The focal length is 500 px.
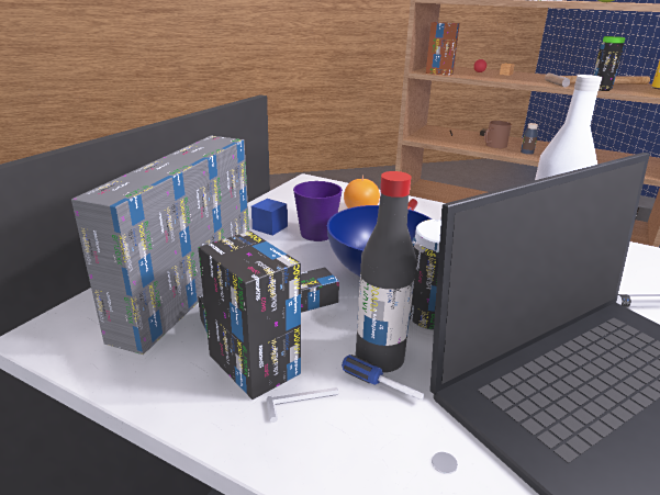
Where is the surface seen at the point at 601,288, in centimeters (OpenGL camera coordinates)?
(36.3, -5.4, -67.4)

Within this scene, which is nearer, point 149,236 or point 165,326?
point 149,236

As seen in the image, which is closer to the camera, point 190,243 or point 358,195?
point 190,243

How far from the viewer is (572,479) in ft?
1.48

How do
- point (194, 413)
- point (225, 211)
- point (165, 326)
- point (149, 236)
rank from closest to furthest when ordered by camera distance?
point (194, 413) → point (149, 236) → point (165, 326) → point (225, 211)

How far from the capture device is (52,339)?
625mm

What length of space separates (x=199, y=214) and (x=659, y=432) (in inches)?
22.67

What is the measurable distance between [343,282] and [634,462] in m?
0.42

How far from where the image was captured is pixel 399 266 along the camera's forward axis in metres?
0.52

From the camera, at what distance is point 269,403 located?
0.53 meters

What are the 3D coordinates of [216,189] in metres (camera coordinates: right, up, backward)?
(-0.158, 0.081, -0.699)

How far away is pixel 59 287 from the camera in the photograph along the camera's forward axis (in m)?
0.81

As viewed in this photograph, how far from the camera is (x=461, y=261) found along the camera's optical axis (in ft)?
1.63

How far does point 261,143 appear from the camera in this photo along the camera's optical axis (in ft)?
3.95

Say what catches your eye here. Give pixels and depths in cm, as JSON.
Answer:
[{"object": "screwdriver", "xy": [373, 374], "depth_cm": 55.8}, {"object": "laptop", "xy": [558, 340], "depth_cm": 63.1}, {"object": "coin", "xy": [445, 462], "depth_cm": 47.6}, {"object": "hex key", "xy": [295, 397], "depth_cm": 53.9}]

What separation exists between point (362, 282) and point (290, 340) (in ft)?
0.33

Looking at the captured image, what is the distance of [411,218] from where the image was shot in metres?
0.83

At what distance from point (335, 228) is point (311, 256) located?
0.217 feet
